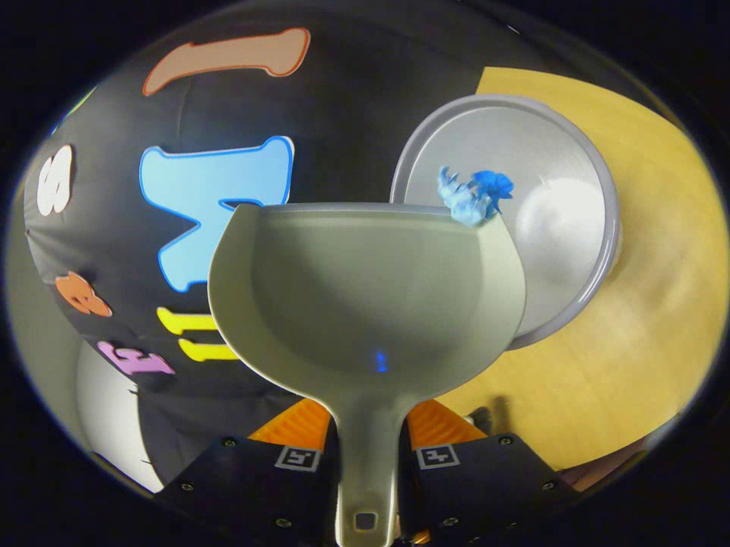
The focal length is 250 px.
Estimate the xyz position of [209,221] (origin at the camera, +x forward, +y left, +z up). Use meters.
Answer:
(0.364, 0.279, 0.108)

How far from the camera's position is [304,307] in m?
0.165

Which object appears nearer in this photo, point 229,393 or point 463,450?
point 463,450

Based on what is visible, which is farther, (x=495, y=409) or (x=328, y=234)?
(x=495, y=409)

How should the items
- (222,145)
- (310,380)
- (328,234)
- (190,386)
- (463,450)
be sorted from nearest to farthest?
1. (463,450)
2. (310,380)
3. (328,234)
4. (222,145)
5. (190,386)

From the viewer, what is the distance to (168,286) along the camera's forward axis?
1.359 feet

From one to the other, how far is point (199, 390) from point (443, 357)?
112.6 cm

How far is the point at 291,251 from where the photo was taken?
17.5cm

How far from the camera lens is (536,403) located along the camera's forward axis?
314mm

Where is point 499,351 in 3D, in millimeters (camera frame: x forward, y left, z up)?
(114, -75, -49)

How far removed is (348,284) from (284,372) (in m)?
0.079

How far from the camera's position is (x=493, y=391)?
42.0 cm

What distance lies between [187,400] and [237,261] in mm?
1206

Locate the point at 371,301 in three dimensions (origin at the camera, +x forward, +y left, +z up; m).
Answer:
(0.165, -0.004, -0.022)

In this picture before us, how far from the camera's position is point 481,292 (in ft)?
0.530

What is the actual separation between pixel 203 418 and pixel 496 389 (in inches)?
47.55

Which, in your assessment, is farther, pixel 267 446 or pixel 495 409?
pixel 495 409

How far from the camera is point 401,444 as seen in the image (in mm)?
78

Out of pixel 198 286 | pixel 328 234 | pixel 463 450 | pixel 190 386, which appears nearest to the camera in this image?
pixel 463 450

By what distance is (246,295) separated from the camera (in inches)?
6.35

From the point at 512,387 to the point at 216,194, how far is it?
2.284 feet

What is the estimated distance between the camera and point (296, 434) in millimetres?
80

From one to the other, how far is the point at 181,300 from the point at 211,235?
221 millimetres
